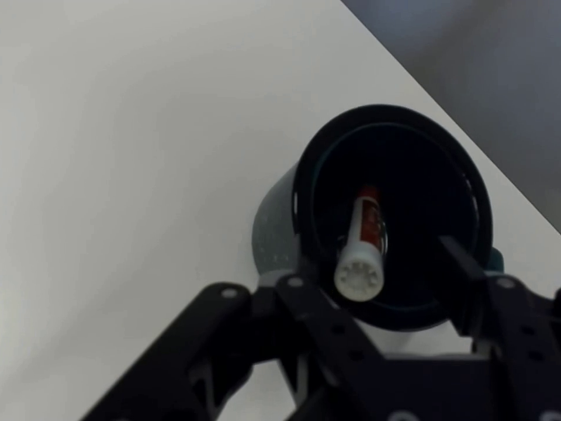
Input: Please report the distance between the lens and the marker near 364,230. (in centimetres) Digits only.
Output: 18.6
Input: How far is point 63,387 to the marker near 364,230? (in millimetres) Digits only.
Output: 166
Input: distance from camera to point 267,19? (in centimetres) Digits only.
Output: 29.9
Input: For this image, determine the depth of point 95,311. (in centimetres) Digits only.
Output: 22.6
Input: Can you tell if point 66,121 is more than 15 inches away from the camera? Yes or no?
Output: No.
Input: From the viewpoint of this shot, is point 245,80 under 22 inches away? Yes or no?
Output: Yes.
